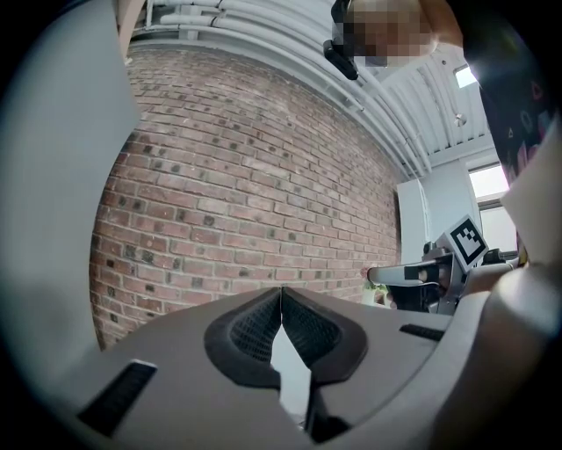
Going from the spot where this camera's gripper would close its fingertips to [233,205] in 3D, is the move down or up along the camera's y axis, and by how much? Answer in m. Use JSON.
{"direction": "up", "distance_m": 0.126}

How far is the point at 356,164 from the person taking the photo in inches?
39.96

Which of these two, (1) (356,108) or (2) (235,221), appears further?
(1) (356,108)

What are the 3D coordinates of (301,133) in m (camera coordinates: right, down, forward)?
(0.136, -0.586, 0.768)

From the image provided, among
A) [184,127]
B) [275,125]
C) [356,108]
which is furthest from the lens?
[356,108]

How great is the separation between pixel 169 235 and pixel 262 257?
37.9 cm

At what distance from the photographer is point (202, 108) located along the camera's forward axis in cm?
50.4

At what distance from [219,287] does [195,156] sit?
0.56 metres

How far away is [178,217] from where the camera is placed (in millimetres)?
433

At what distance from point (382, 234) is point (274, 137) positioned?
1216 millimetres

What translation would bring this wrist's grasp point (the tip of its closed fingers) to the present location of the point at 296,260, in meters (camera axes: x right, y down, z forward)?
(0.068, 0.132, 0.521)

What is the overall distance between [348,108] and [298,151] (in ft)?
4.02

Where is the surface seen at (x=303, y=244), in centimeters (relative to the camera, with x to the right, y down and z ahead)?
(11.4, 11.2, 66.0)

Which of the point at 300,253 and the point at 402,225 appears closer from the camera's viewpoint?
the point at 300,253

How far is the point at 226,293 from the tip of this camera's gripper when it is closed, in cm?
48.5

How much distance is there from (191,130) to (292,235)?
27.65 inches

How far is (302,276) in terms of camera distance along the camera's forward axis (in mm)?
636

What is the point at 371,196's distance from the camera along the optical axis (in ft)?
3.42

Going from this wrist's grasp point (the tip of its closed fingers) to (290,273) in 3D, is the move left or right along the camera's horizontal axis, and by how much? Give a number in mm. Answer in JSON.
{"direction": "right", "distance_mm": 37}

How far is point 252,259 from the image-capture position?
1.769ft

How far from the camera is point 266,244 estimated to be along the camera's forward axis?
1.887ft

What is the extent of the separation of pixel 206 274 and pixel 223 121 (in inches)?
28.37

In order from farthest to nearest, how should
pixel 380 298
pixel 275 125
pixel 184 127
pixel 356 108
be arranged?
pixel 356 108, pixel 380 298, pixel 275 125, pixel 184 127

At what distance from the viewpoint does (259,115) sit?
2.123 ft

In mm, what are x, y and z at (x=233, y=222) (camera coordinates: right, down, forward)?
(-194, 1, 523)

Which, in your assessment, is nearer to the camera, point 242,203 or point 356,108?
point 242,203

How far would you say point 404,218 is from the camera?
1180 millimetres
